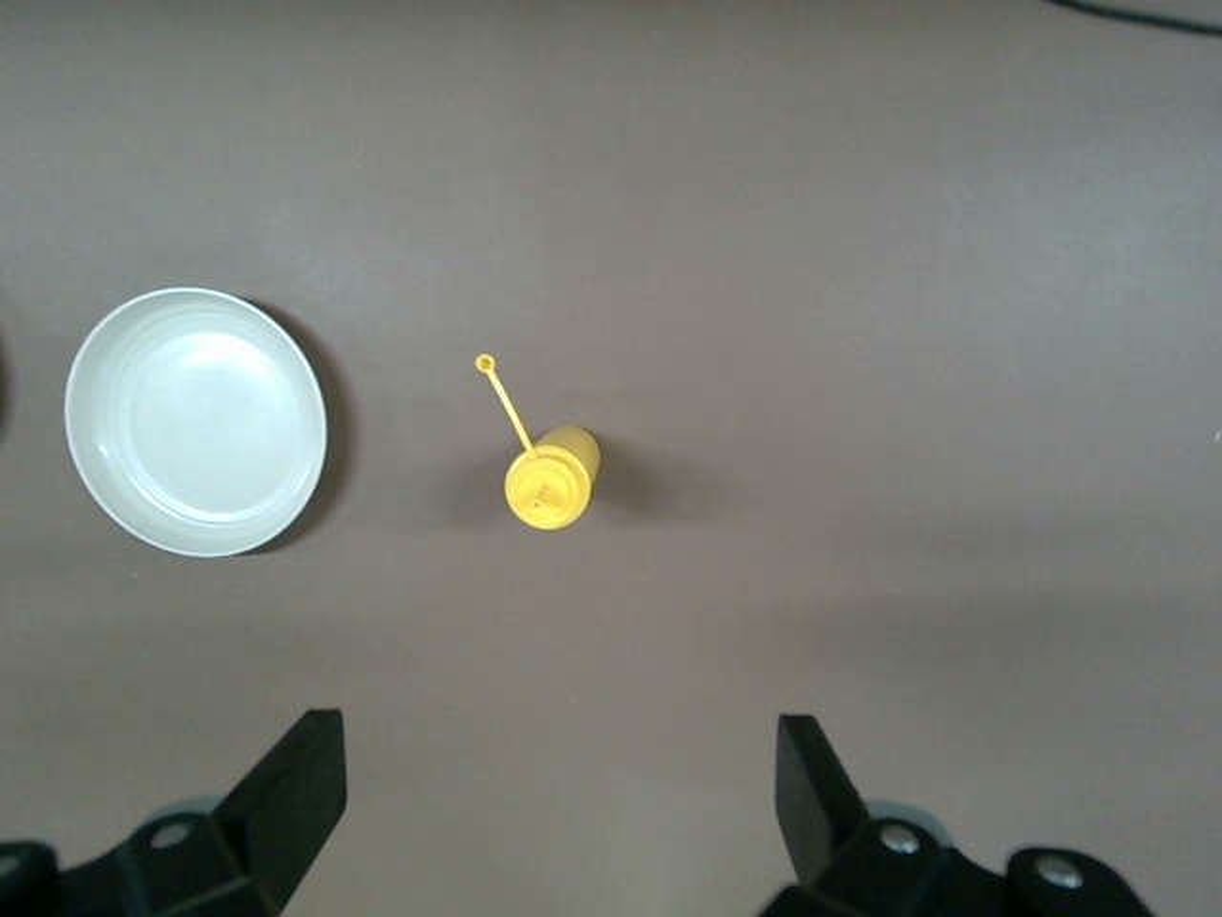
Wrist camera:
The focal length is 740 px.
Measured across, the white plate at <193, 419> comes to 19.6 cm.
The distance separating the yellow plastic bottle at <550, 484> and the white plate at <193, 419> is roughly 32.8 cm.
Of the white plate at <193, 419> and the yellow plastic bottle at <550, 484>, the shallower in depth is the yellow plastic bottle.
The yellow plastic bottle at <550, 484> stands 15.3 cm high.
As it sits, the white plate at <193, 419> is 2.3 cm tall.
